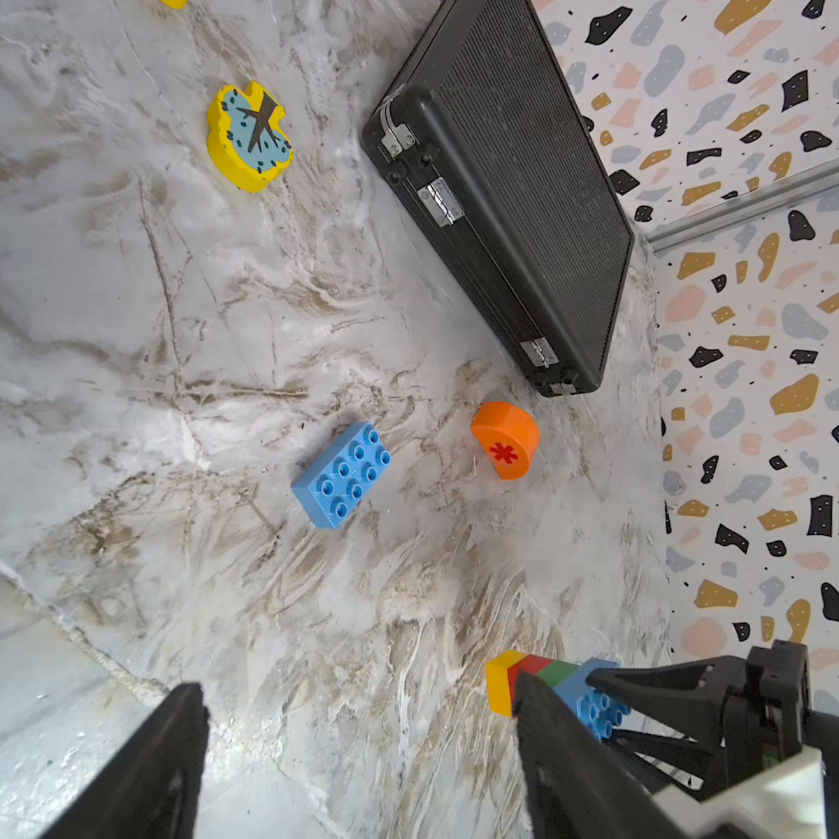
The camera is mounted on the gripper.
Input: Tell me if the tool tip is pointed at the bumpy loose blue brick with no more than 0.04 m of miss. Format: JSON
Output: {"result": false}
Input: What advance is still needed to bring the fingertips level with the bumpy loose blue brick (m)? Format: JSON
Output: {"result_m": 0.180}
